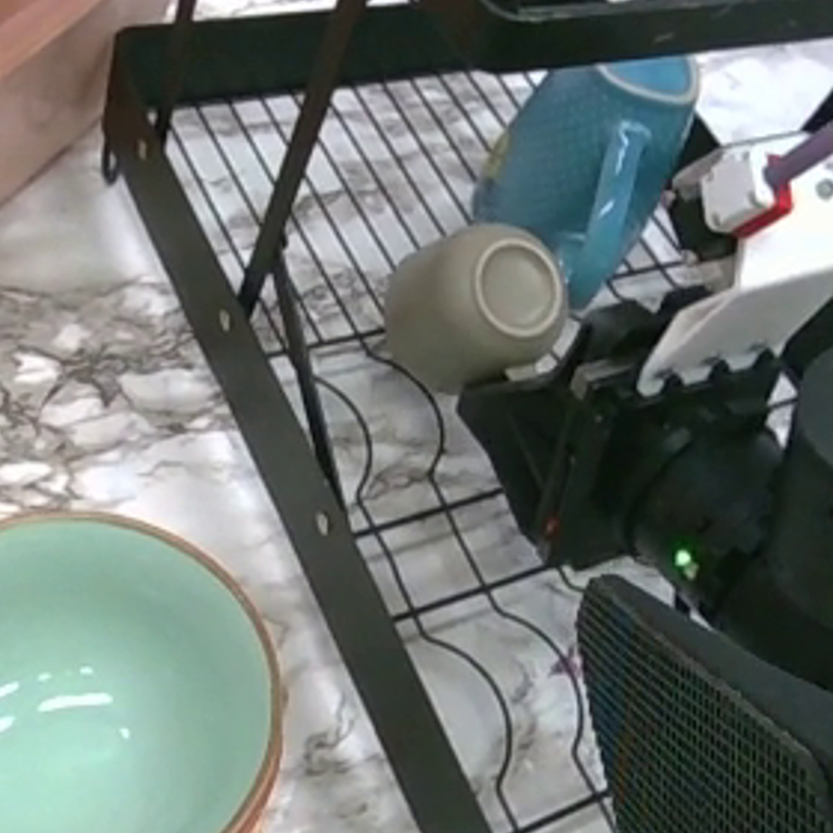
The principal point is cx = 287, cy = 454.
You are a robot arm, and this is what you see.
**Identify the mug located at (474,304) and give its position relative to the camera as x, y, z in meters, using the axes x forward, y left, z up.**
[0.448, -0.072, 0.058]

